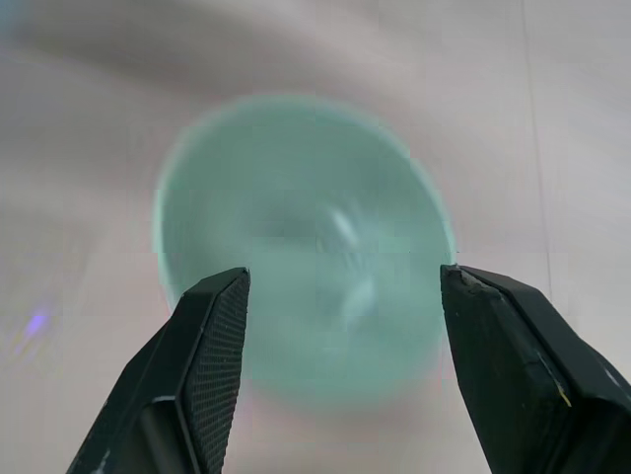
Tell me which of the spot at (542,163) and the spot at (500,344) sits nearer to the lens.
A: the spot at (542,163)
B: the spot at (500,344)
B
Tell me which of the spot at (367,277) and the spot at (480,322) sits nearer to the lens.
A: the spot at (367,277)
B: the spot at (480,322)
B
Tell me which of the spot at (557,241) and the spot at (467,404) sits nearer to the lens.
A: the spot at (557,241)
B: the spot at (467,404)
B
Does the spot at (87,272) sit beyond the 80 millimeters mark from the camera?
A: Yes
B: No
A
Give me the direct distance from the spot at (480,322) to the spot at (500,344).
8 millimeters
